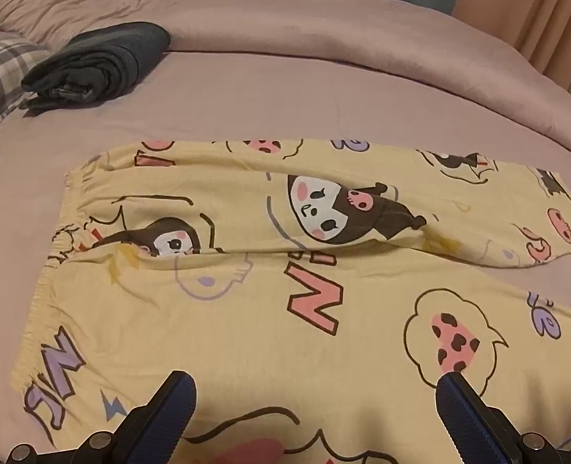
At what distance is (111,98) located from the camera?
0.409 meters

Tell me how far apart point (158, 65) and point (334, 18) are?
0.336m

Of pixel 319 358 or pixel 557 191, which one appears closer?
pixel 319 358

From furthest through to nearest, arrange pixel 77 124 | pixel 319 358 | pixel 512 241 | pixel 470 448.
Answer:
1. pixel 77 124
2. pixel 512 241
3. pixel 319 358
4. pixel 470 448

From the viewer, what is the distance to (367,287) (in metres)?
0.220

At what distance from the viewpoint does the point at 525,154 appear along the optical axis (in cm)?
45.3

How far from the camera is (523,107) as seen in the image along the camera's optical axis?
512 mm

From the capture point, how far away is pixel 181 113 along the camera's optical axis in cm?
37.8

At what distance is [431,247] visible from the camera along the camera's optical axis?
24.2 centimetres

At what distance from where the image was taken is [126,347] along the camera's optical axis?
0.577 ft

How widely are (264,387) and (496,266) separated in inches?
8.83

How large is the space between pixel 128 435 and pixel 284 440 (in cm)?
11.2

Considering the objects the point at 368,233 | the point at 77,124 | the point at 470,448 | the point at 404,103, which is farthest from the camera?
the point at 404,103

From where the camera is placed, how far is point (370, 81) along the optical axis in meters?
0.510

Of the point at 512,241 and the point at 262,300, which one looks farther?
the point at 512,241

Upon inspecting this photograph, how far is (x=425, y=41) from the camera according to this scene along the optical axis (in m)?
0.545

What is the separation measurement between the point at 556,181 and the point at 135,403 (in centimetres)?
62.1

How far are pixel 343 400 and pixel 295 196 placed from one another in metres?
0.148

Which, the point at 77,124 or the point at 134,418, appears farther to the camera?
the point at 77,124

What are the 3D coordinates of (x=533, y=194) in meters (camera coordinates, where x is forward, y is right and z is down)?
(0.350, 0.340, -0.068)

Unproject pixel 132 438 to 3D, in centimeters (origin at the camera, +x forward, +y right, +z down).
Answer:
(6.4, -4.2, 5.1)

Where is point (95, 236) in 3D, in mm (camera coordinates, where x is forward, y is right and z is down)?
(225, -150, -2)

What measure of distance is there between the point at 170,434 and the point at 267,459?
0.090m
